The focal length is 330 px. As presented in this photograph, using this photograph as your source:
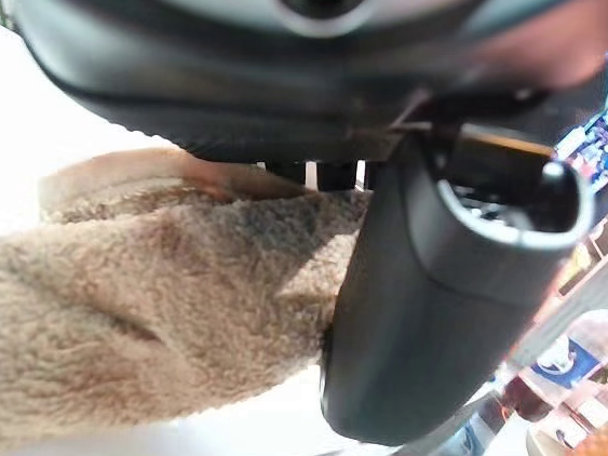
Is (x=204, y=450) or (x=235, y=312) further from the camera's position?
(x=204, y=450)

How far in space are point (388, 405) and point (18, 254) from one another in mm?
98

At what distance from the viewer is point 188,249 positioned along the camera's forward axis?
0.258 ft

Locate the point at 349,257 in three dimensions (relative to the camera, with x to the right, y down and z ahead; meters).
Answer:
(0.011, 0.007, 0.080)

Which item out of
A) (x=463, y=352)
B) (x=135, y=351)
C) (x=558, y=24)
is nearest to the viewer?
(x=558, y=24)

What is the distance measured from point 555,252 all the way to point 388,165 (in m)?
0.031

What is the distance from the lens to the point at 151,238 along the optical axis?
0.264 feet

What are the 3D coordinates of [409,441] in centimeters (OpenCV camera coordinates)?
(2.7, 5.5, 8.1)

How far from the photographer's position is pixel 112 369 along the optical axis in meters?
0.083

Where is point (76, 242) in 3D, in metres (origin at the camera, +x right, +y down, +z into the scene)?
(-0.057, 0.004, 0.084)

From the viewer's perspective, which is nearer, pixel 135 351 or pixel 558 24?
pixel 558 24

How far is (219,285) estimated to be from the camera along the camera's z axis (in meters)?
0.078

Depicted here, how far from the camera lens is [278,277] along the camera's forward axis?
0.079m

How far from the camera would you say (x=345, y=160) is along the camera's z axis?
0.250 ft

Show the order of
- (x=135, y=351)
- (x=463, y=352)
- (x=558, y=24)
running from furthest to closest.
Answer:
(x=135, y=351) > (x=463, y=352) > (x=558, y=24)

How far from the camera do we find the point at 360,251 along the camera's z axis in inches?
2.79

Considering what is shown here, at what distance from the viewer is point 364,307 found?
0.231 feet

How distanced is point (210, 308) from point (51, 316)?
0.136 ft

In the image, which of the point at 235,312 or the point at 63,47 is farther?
the point at 235,312

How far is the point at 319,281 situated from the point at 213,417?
0.058 meters

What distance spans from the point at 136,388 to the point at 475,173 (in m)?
0.093

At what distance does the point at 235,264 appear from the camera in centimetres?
7.8

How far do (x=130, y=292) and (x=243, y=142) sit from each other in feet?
0.150
